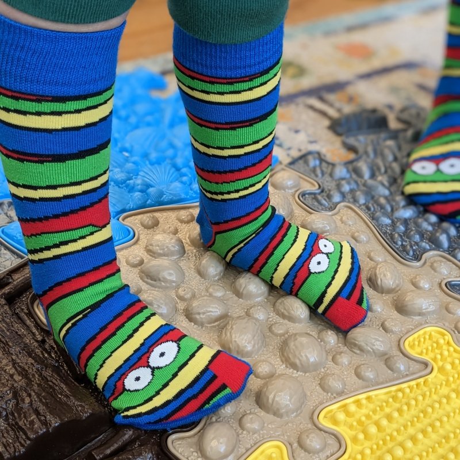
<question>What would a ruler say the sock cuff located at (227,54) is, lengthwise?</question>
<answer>In real life, the sock cuff located at (227,54) is about 3.2 inches long.</answer>
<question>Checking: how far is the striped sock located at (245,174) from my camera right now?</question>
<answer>The striped sock located at (245,174) lies at roughly 29.2 inches from the camera.</answer>
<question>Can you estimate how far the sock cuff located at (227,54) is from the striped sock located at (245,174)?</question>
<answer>Going straight from the striped sock located at (245,174) to the sock cuff located at (227,54) covers 4.0 inches.</answer>
